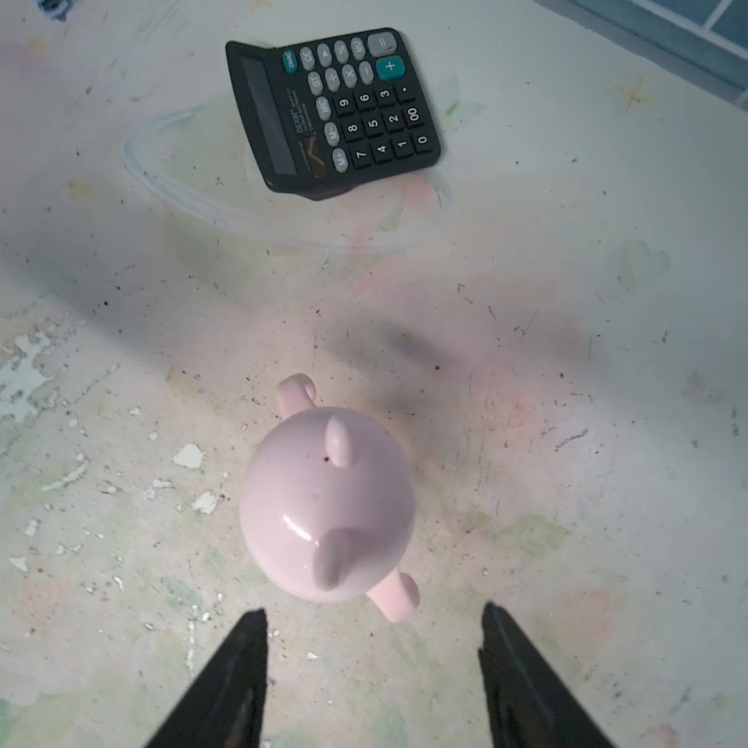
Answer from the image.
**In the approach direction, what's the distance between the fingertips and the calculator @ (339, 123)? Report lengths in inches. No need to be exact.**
13in

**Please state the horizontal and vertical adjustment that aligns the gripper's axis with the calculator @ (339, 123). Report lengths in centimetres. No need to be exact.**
left by 2cm; up by 11cm

